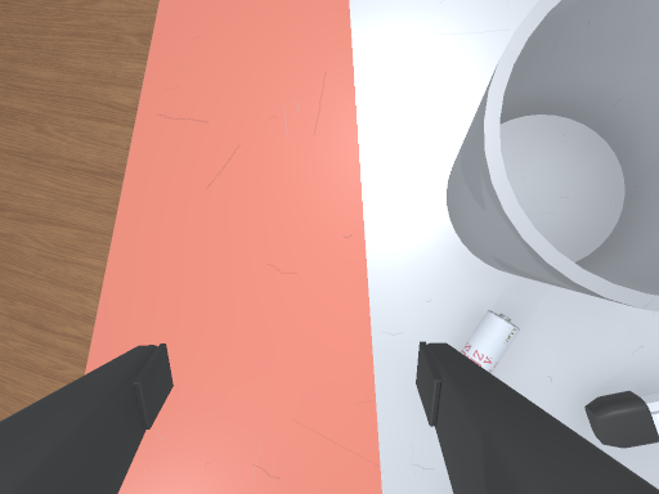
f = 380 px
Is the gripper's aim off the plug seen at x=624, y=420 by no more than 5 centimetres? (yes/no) no
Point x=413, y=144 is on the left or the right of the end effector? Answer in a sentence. Measured against the claw, point x=413, y=144 lies right.
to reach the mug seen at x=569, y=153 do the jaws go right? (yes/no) yes
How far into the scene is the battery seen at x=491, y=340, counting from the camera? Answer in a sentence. Along the camera's viewing axis, the battery seen at x=491, y=340 is 15.7 centimetres out.
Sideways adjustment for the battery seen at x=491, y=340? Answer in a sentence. The TCP must translate sideways to align with the battery seen at x=491, y=340, by 7.7 centimetres to the right.
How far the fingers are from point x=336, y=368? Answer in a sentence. From the fingertips, the distance to point x=336, y=368 comes to 7.2 centimetres.
